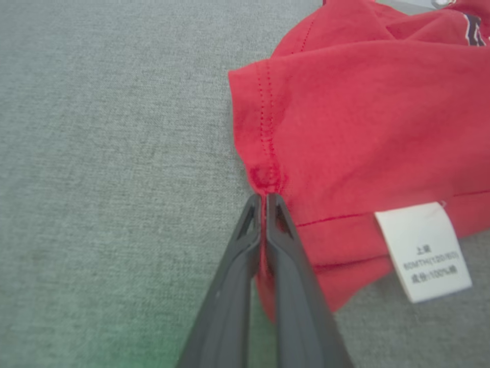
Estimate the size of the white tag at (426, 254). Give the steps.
Real size ≈ 3.5 cm
Edge pixels: (409, 207), (441, 295)
Apparent size = √((441 - 409)² + (295 - 207)²) = 94 px
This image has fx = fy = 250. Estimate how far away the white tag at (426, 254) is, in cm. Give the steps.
Distance = focal length · real size / apparent size = 250 · 3.5 / 94 = 9.3 cm
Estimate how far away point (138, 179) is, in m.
0.106
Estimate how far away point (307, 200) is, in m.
0.108
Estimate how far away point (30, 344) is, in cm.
7.7
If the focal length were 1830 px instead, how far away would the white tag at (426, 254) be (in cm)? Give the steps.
Distance = focal length · real size / apparent size = 1830 · 3.5 / 94 = 68.1 cm
